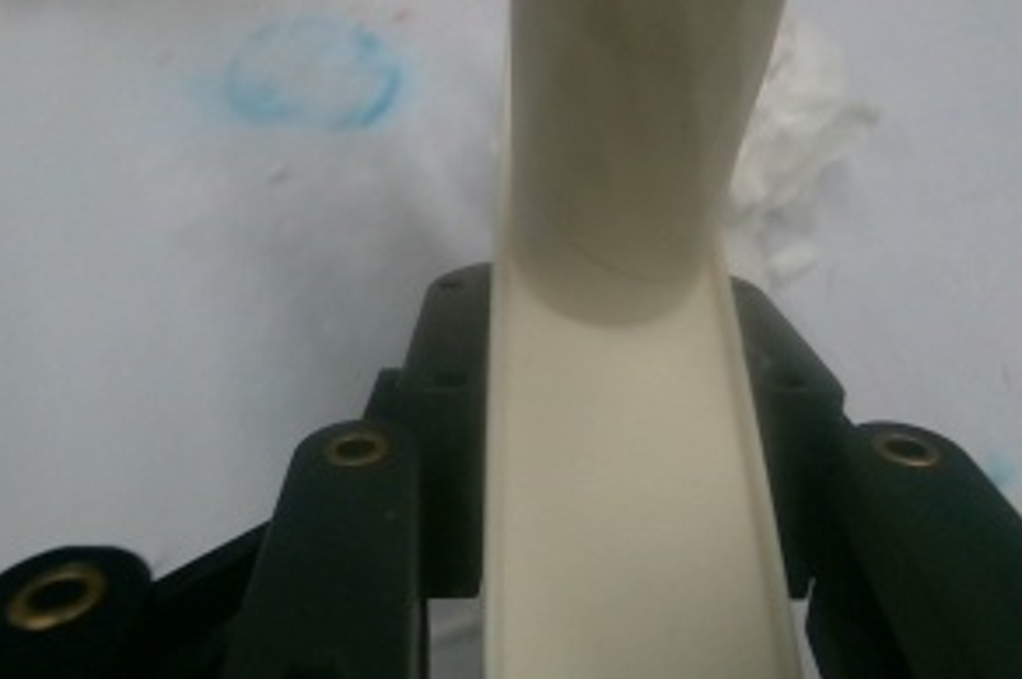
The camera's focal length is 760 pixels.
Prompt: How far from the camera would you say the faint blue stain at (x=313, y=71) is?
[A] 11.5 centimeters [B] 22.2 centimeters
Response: [B]

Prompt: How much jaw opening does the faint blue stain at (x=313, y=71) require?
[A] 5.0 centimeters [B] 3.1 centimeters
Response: [A]

